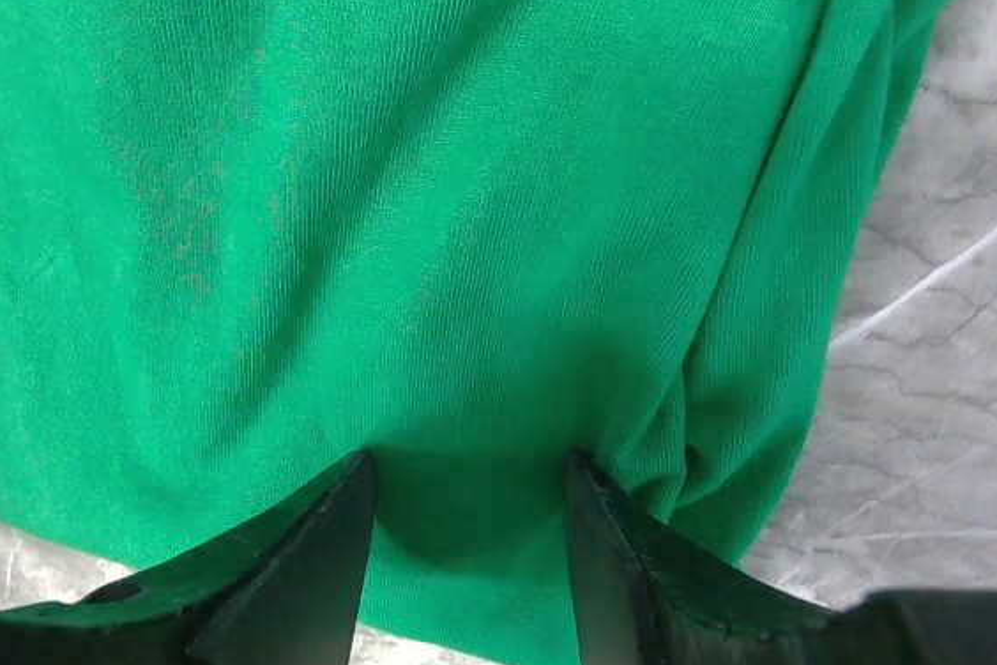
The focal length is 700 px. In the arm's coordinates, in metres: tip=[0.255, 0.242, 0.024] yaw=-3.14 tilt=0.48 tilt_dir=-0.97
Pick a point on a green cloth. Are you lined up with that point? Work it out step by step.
Green cloth: at (258, 220)
Going straight down, the gripper lands at: (466, 469)
Offset right in the picture ≈ -0.034 m
Offset up in the picture ≈ 0.054 m
Picture right, in the arm's axes = (cos(yaw), sin(yaw)) = (cos(-3.14), sin(-3.14)) = (-1.000, -0.002)
Picture up, in the arm's axes = (-sin(yaw), cos(yaw)) = (0.002, -1.000)
Move = offset right × picture right + offset up × picture up = -0.034 × (-1.000, -0.002) + 0.054 × (0.002, -1.000) = (0.034, -0.054) m
Goal = tip + move = (0.255, 0.242) + (0.034, -0.054) = (0.289, 0.188) m
Length of the move = √(0.034² + (-0.054)²) = 0.064 m
Lined up (within 0.02 m)? 0.064 ≥ 0.02, so no
